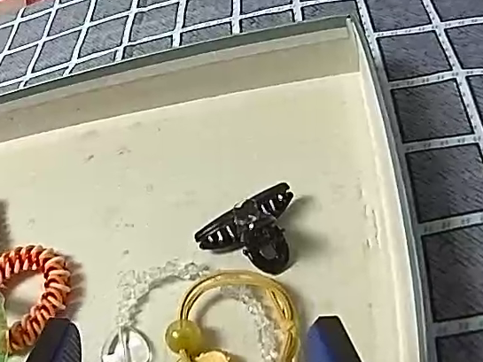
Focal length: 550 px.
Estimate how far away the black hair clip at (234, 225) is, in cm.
21.7
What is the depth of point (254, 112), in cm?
26.9
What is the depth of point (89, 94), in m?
0.296
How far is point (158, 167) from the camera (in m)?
0.268
